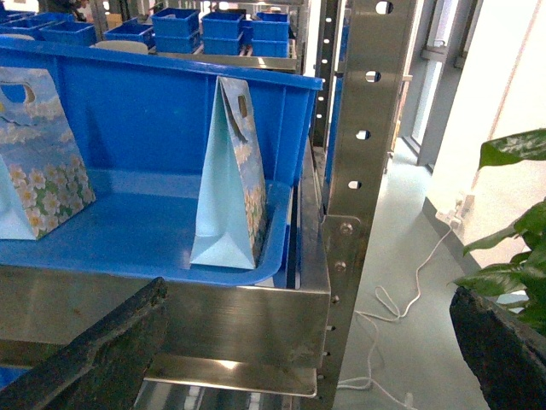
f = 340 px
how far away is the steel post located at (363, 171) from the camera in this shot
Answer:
320 mm
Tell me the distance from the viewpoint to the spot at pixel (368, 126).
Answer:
299 mm
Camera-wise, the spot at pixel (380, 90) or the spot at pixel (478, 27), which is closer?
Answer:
the spot at pixel (380, 90)
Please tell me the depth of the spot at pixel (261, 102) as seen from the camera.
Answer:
444 mm
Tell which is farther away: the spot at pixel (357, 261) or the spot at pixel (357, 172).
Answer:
the spot at pixel (357, 261)
